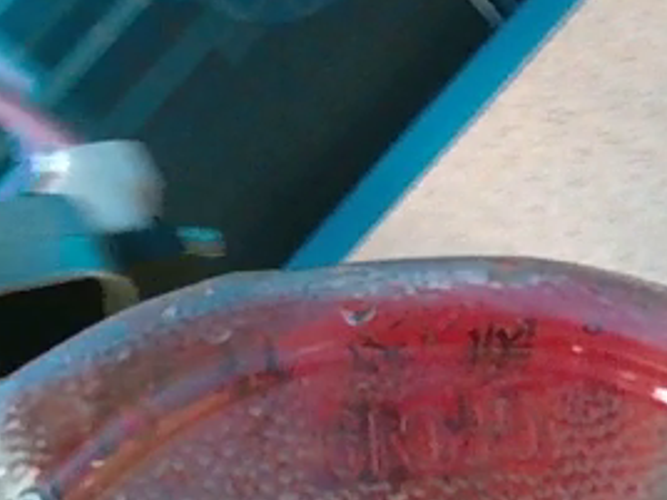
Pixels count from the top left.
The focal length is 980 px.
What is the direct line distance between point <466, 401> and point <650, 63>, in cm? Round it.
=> 63cm
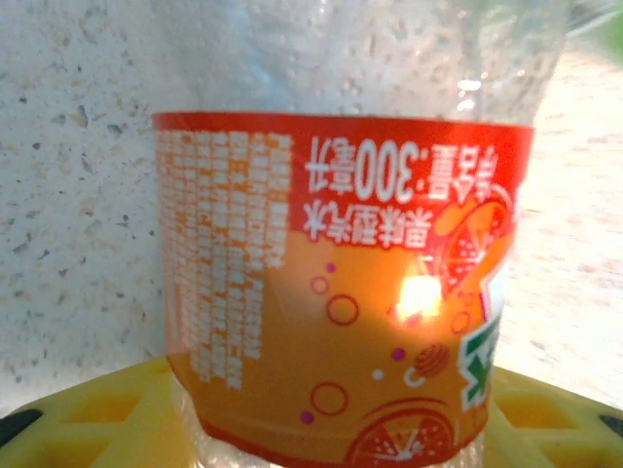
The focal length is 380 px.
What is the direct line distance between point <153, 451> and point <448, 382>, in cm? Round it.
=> 5cm
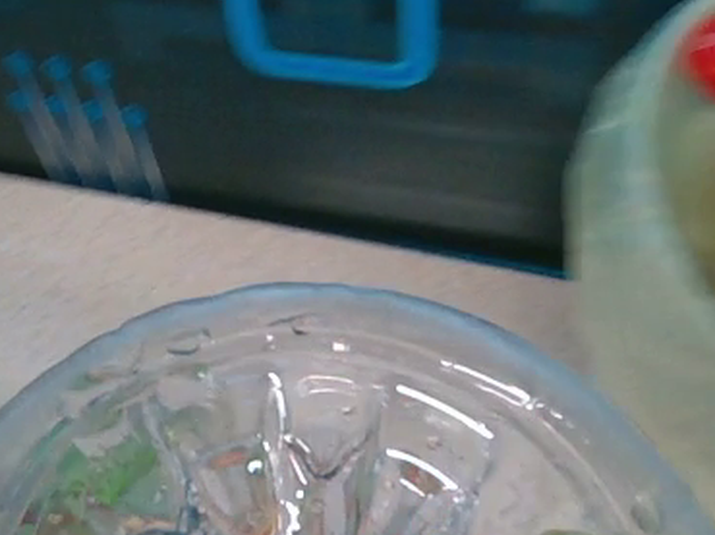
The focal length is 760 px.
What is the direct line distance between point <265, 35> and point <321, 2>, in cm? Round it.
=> 5cm
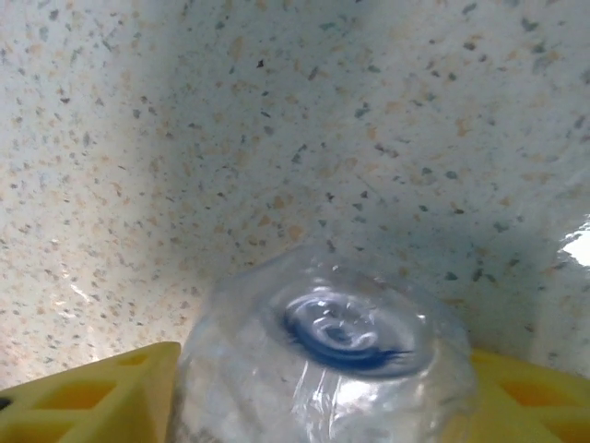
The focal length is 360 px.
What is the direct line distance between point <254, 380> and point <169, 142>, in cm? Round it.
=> 6cm
